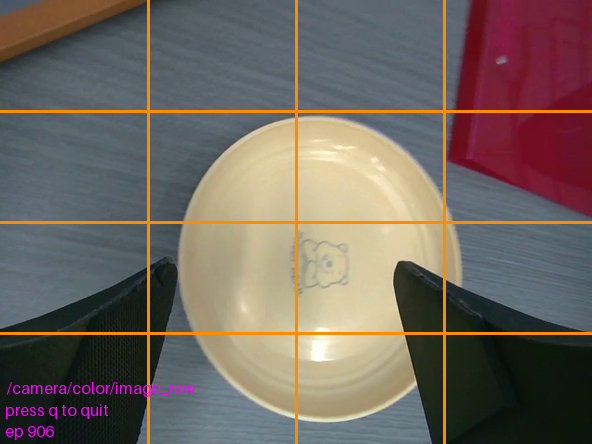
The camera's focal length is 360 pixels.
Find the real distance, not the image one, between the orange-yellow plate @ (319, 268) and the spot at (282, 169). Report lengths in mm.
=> 75 millimeters
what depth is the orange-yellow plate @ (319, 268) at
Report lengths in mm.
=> 259 millimeters
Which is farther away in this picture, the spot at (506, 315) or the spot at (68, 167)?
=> the spot at (68, 167)
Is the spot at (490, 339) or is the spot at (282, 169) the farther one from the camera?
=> the spot at (282, 169)
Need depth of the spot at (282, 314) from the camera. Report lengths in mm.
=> 247 millimeters
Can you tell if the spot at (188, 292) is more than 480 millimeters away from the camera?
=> no
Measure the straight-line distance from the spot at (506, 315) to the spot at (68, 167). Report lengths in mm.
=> 250 millimeters
